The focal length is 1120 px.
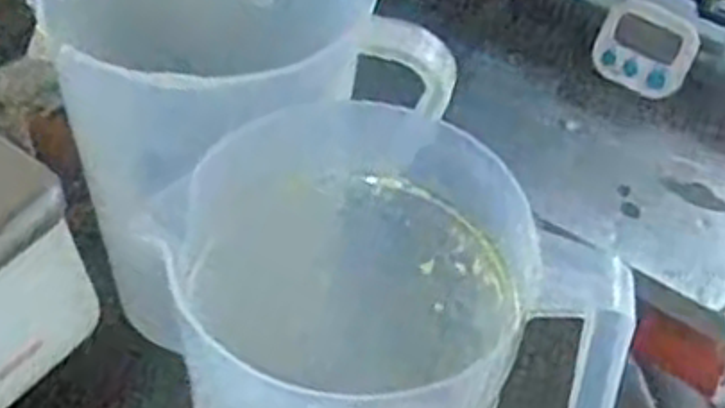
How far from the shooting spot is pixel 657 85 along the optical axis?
0.774 metres

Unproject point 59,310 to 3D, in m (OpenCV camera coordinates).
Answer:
(-0.146, 0.051, 0.559)

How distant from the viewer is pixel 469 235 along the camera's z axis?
1.508 feet

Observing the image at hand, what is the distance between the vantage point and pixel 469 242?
18.17 inches

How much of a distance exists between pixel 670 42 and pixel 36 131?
0.423 m

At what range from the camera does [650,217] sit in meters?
0.711

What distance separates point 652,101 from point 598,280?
1.361 ft

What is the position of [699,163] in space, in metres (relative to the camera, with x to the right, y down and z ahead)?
(0.227, -0.027, 0.750)

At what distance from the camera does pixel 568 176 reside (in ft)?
2.381

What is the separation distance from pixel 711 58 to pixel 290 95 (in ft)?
1.577

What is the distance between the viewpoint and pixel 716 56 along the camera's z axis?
0.826 metres

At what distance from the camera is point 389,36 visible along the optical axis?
495 millimetres

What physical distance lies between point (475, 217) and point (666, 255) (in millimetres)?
276

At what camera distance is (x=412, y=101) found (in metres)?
0.500

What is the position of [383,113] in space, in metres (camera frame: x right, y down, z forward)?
(0.009, -0.036, 0.444)

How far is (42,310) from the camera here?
55.1 centimetres
